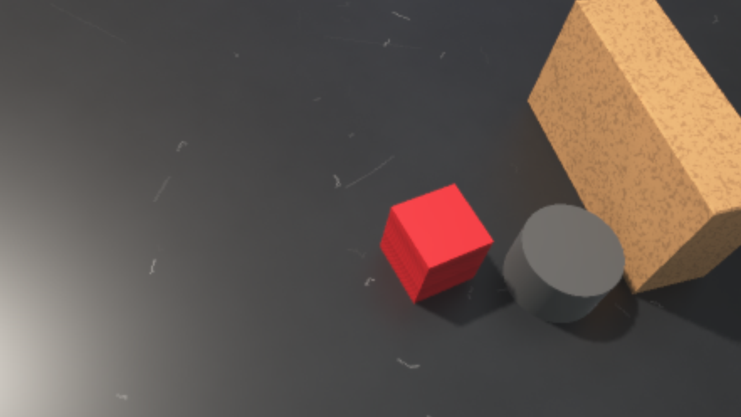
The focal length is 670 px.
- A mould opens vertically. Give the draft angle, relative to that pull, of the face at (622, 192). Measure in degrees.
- 0 deg
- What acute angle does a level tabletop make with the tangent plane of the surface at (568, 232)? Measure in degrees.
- 0 deg
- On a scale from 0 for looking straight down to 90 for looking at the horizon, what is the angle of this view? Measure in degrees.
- 35 deg
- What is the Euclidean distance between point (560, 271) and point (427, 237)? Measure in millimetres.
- 52 mm
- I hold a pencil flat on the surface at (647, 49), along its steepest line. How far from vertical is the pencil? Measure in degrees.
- 90 deg
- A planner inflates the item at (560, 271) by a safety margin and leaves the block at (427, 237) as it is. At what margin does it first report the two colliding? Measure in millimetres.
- 13 mm
